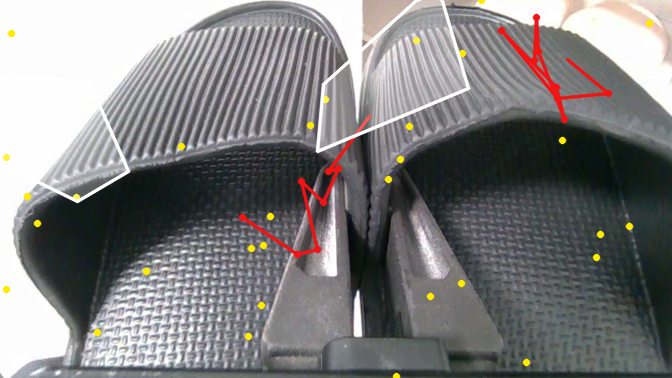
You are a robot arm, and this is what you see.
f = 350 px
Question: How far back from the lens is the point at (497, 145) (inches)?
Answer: 4.9 inches

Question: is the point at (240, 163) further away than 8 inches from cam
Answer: no

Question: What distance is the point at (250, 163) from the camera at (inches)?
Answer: 4.8 inches

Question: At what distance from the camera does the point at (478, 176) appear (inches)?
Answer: 4.7 inches

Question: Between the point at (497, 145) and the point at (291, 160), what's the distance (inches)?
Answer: 2.9 inches

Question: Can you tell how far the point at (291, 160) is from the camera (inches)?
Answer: 4.7 inches

